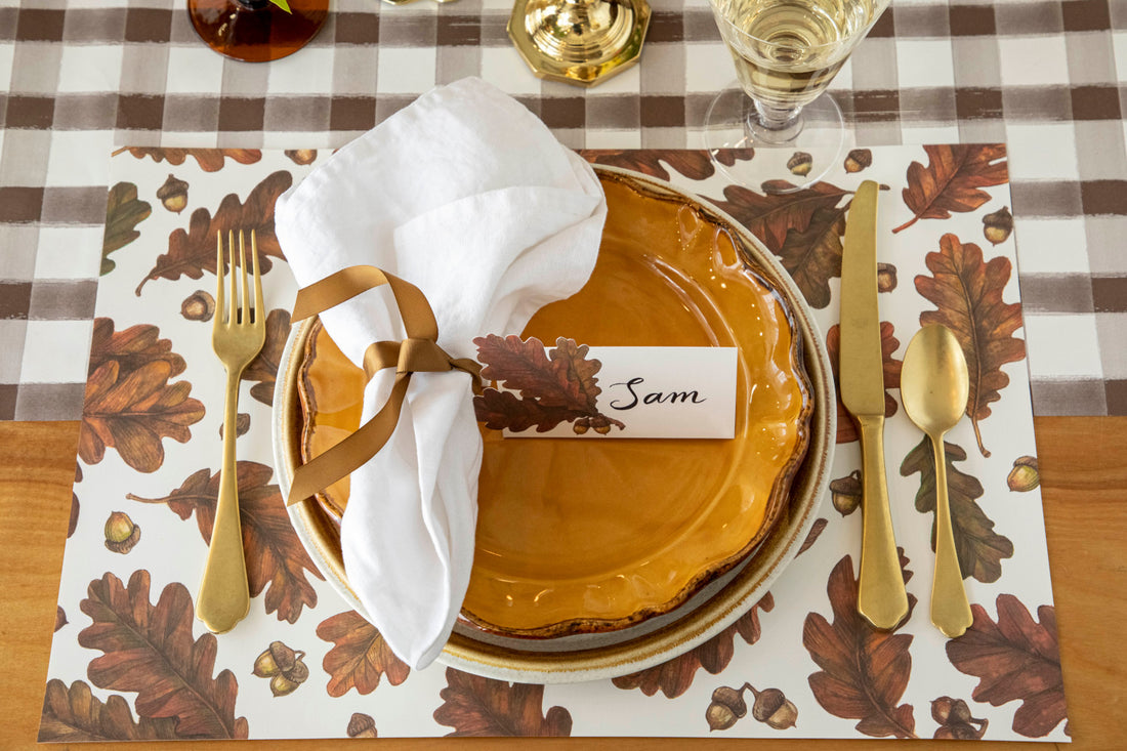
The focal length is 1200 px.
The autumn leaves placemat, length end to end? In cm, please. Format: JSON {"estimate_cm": 46.2}
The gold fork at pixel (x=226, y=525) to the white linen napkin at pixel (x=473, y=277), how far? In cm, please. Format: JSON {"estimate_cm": 17.9}
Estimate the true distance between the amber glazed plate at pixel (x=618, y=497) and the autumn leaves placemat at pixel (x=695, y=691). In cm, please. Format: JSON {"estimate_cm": 9.8}
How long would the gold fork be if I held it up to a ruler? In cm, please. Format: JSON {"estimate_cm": 19.4}
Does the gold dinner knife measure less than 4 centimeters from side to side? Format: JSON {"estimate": true}
